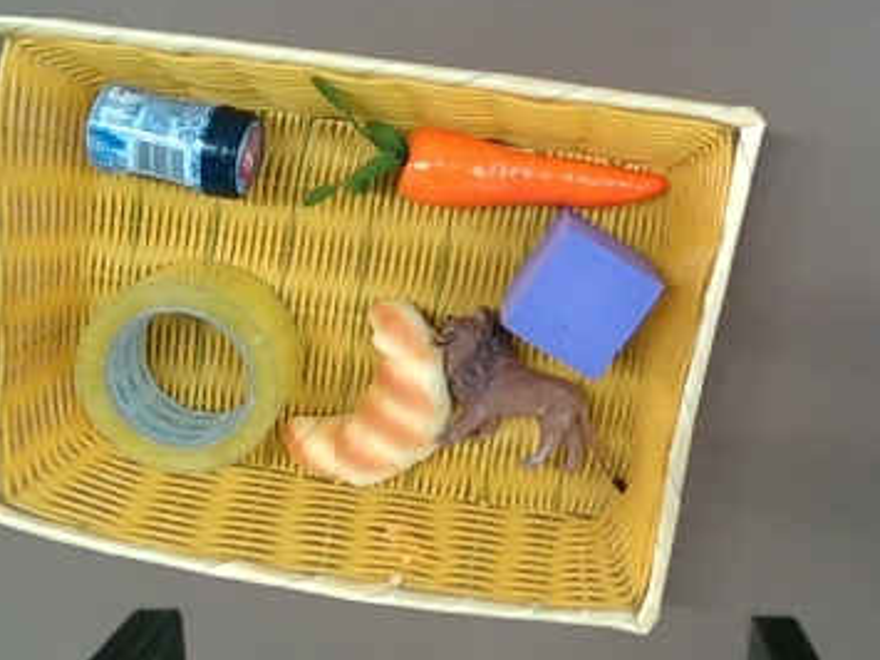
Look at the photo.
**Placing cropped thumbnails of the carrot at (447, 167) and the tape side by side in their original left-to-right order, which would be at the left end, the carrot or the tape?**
the tape

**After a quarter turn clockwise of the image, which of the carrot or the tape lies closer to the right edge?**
the carrot

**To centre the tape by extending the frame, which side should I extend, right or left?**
left

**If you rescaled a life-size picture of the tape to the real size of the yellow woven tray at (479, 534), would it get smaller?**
no

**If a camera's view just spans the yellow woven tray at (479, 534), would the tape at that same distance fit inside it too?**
yes

